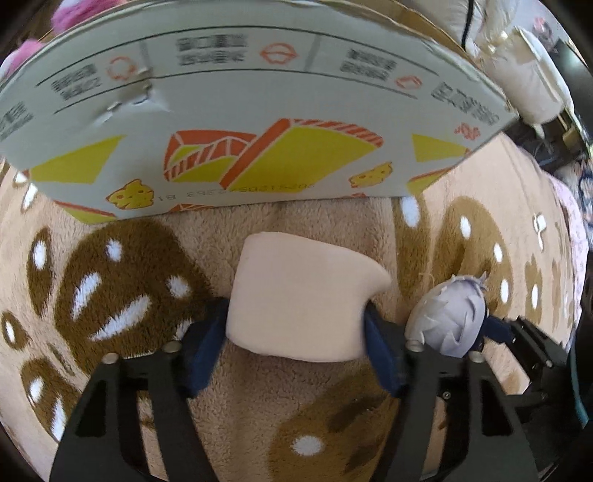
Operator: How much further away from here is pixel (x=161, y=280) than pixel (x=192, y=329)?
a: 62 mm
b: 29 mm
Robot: b
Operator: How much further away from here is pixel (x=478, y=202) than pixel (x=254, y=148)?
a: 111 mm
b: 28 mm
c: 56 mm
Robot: a
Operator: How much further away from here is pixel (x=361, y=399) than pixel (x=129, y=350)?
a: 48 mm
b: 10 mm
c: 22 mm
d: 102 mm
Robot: c
